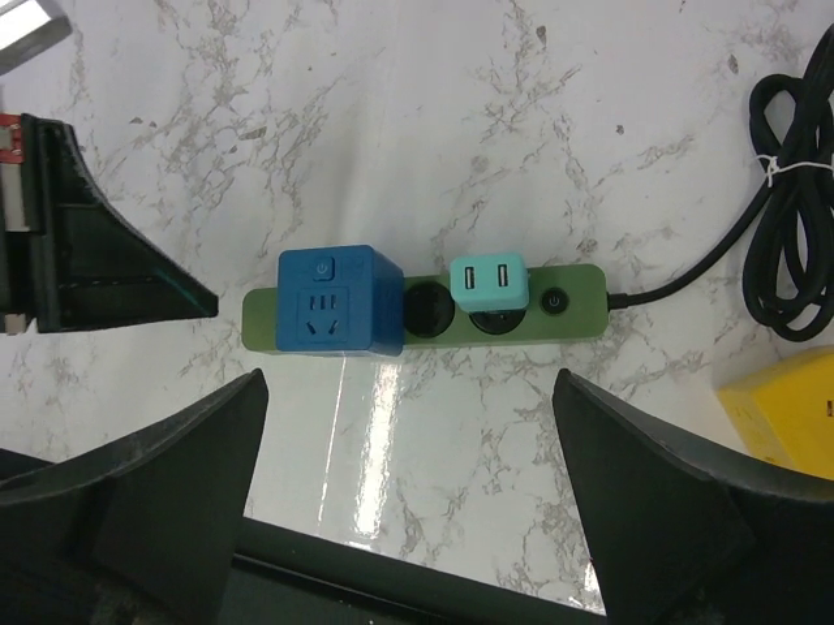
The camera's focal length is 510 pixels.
**Should the camera swing right or left to carry the yellow block at pixel [779, 409] away from the centre of the view? Answer in JSON.**
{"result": "left"}

**After turning the picture upside down, would the yellow block at pixel [779, 409] end up nearer the top edge than the bright-blue plastic cube plug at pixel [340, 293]? Answer in JSON.**
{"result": "yes"}

**To grab the yellow block at pixel [779, 409], should the gripper head left or right in the camera's view? Answer in JSON.**
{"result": "right"}

**Would the bright-blue plastic cube plug have a bigger row number than the yellow block at pixel [779, 409] in an image array where row 0 is the top? Answer in JSON.**
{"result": "no"}

